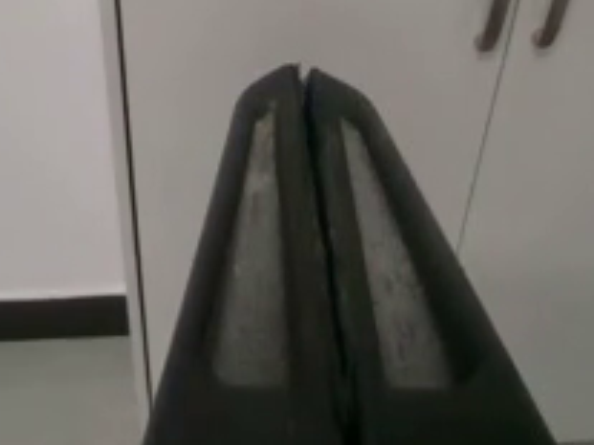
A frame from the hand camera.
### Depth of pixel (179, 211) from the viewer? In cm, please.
64.7 cm

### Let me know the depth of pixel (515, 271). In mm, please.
765 mm

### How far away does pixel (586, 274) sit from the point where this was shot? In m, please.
0.780 m

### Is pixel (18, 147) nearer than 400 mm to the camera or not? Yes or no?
no

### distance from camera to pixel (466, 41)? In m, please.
0.590 m

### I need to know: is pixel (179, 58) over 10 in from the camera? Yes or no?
yes

